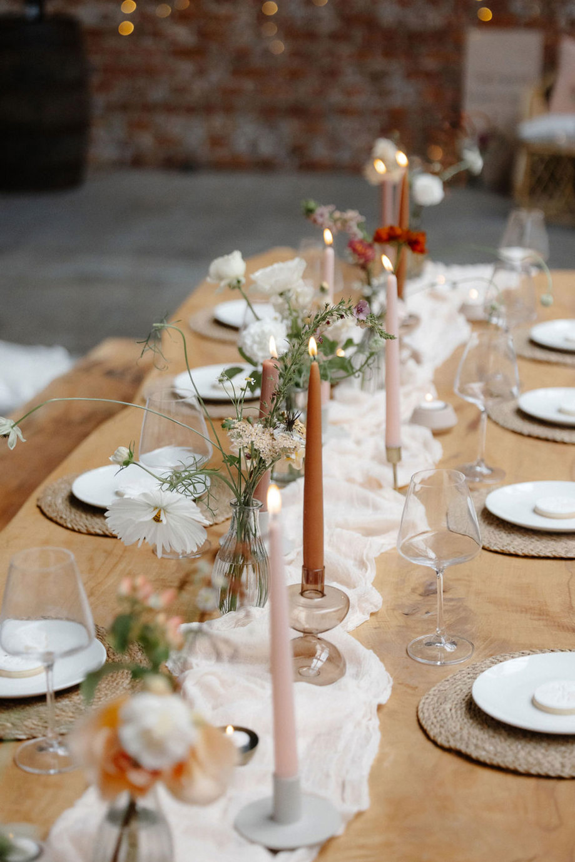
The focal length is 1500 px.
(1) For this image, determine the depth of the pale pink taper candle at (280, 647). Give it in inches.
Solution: 55.2 inches
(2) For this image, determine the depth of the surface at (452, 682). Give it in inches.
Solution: 68.0 inches
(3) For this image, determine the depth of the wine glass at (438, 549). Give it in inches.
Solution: 70.1 inches
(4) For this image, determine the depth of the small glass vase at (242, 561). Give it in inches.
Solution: 73.0 inches
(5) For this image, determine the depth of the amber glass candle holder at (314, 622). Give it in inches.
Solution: 66.6 inches
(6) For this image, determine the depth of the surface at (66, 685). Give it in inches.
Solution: 66.0 inches
